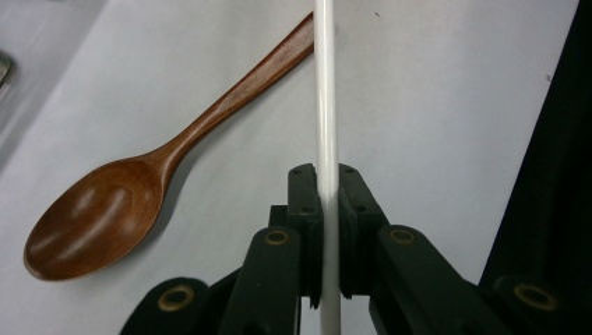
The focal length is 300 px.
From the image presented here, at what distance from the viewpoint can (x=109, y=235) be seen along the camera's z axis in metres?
0.137

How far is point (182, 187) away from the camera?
0.151 meters

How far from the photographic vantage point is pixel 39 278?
0.422 ft

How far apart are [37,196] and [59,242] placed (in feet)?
0.119

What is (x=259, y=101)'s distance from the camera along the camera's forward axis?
0.520 feet

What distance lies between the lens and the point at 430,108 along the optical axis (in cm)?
15.7

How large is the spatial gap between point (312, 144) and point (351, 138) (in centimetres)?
2.0

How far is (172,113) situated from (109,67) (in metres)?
0.044

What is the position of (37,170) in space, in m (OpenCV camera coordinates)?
(-0.132, 0.002, 0.153)

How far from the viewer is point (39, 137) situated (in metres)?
0.156

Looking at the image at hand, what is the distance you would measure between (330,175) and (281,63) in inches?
3.49

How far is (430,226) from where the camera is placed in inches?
5.82

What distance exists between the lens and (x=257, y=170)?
0.153 m

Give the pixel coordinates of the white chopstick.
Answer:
(324, 105)

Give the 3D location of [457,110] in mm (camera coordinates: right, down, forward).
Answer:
(84, -30, 157)
